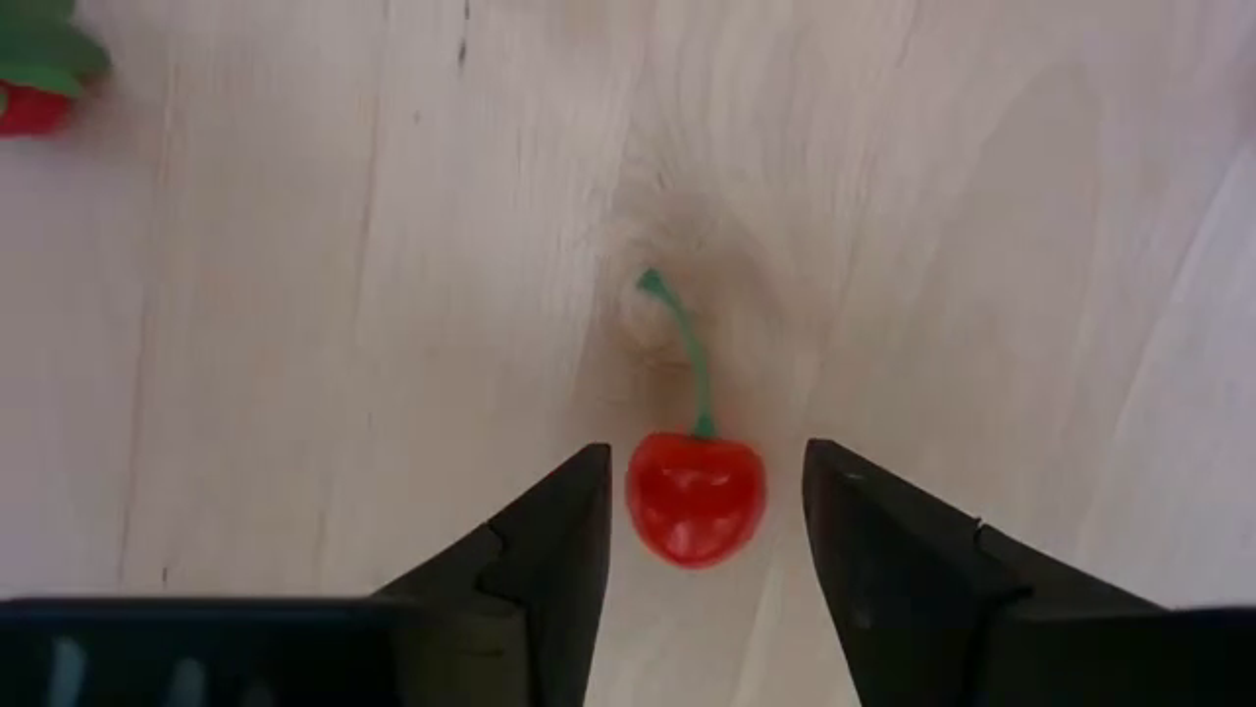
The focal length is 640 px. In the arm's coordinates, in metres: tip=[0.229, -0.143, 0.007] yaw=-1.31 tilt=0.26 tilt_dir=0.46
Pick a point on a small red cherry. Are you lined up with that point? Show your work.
Small red cherry: pixel (695, 499)
Going straight down, the gripper lands at: (692, 471)
Offset right in the picture ≈ 0.000 m
Offset up in the picture ≈ -0.003 m
Picture right, in the arm's axes = (cos(yaw), sin(yaw)) = (cos(-1.31), sin(-1.31)) = (0.258, -0.966)
Picture up, in the arm's axes = (-sin(yaw), cos(yaw)) = (0.966, 0.258)
Move = offset right · picture right + offset up · picture up = 0.000 · (0.258, -0.966) + (-0.003) · (0.966, 0.258) = (-0.003, -0.001) m
Target = tip + move = (0.229, -0.143) + (-0.003, -0.001) = (0.226, -0.144) m
Distance to move = √((-0.003)² + (-0.001)²) = 0.003 m
Lined up (within 0.02 m)? 0.003 < 0.02, so yes
